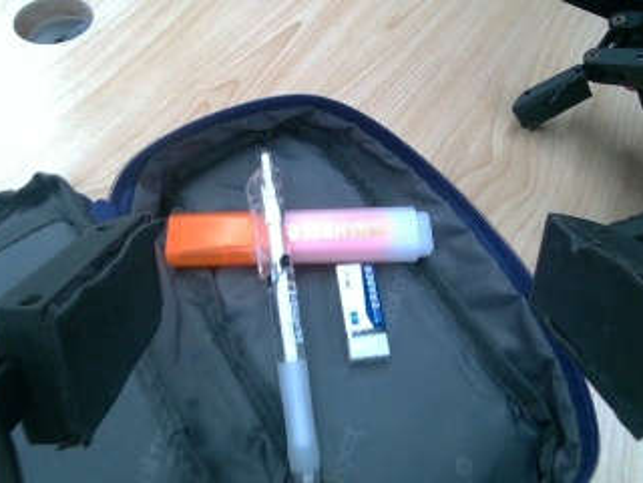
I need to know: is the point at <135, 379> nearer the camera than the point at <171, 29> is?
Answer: yes
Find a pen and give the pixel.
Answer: <282, 302>
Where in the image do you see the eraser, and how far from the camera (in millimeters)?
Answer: <362, 308>, 190 millimeters
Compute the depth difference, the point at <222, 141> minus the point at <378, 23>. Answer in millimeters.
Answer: -92
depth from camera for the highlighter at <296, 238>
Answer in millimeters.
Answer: 195
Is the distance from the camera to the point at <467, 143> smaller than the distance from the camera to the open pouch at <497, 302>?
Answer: no
